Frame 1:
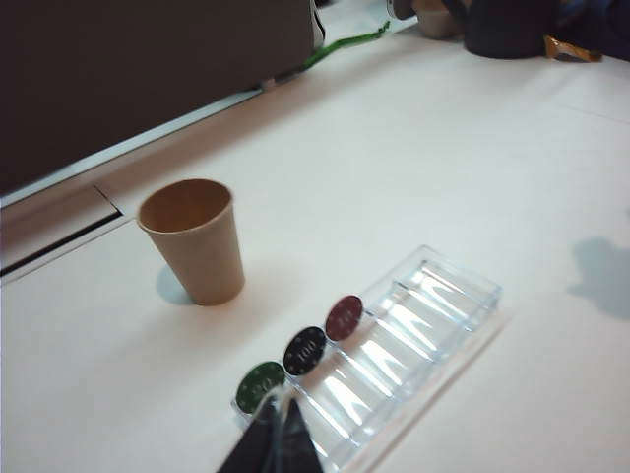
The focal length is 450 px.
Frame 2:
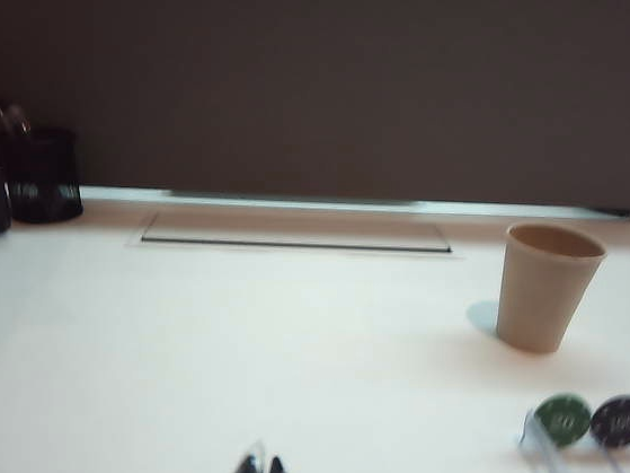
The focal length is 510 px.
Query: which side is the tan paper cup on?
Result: right
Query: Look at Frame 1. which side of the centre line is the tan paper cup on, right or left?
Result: left
